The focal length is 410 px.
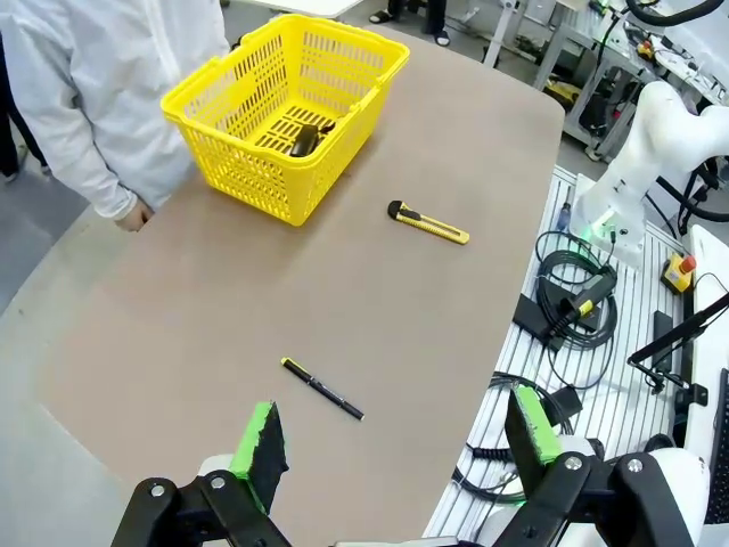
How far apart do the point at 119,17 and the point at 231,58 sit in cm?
22.1

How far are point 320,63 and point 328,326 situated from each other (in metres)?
0.49

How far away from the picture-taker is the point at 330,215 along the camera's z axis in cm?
66.9

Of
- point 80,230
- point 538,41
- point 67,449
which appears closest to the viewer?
point 67,449

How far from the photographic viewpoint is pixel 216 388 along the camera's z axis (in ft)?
1.69

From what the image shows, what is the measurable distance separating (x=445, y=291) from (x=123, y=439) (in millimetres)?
518

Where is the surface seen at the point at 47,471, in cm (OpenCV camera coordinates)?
(-117.1, 71.2, 108.1)

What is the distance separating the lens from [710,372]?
2.298 feet

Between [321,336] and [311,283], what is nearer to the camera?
[321,336]

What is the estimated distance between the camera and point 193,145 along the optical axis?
54.7cm

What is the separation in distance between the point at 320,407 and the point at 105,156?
64.4 centimetres

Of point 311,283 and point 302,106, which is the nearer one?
point 311,283

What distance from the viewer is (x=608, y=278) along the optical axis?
0.80m

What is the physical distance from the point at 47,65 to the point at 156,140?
286mm

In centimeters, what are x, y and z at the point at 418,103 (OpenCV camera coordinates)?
(12.1, -38.4, 84.4)

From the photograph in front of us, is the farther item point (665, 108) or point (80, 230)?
point (80, 230)

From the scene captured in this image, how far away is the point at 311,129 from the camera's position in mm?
691

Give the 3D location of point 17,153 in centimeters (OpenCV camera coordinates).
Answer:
(-211.5, -76.7, 179.5)

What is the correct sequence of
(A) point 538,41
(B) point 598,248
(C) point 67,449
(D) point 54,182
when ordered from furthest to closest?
(A) point 538,41 → (D) point 54,182 → (C) point 67,449 → (B) point 598,248

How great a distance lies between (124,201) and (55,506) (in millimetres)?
1191

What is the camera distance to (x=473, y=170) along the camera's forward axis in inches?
30.03

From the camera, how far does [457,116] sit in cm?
83.9

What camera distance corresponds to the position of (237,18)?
249.8 cm
